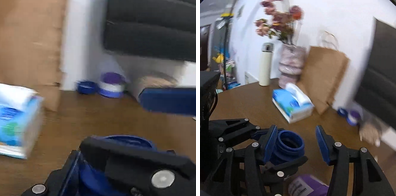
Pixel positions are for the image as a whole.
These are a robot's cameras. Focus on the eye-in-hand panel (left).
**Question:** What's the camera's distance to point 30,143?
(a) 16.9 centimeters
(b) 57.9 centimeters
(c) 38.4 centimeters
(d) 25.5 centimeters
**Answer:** (d)

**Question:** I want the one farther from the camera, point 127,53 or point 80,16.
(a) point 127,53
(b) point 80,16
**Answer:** (b)

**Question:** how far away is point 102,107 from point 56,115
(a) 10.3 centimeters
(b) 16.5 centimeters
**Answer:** (a)

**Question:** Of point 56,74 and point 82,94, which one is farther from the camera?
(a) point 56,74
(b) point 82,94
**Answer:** (b)

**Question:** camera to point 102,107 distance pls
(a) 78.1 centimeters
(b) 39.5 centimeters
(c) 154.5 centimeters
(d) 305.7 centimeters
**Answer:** (b)

